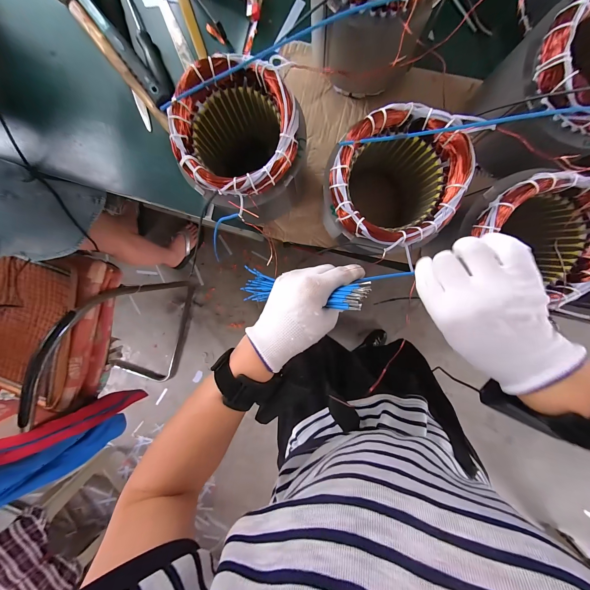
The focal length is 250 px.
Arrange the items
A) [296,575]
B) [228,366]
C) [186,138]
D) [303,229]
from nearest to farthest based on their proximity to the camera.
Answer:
[296,575]
[228,366]
[186,138]
[303,229]

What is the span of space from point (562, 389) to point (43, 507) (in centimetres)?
169.0

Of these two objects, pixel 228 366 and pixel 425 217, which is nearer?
pixel 228 366

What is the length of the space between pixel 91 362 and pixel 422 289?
992mm

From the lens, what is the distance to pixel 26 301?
30.60 inches

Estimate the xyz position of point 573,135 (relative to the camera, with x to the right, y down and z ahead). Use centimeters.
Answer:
(30.2, -17.2, 27.6)

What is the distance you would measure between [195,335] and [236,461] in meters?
0.793

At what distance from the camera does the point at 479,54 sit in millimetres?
392

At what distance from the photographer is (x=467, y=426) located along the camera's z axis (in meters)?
1.563

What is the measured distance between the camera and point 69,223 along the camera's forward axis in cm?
57.7

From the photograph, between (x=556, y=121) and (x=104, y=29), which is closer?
(x=556, y=121)

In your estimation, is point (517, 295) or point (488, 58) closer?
point (517, 295)

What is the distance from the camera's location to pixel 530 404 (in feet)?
0.676

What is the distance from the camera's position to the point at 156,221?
1257 millimetres

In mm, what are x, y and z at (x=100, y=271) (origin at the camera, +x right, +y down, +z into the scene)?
(-566, -69, 739)

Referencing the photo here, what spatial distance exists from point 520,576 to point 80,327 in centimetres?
94.0

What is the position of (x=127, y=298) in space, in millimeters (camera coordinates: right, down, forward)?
(-858, 18, 1302)

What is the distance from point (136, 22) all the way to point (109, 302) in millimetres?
677

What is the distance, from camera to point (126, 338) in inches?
52.47

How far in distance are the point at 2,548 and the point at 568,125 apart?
186.1 cm

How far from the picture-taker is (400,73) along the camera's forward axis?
36.8 cm

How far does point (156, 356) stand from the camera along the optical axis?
1.344 m

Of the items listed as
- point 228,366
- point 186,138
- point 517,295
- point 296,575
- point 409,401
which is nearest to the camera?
point 296,575
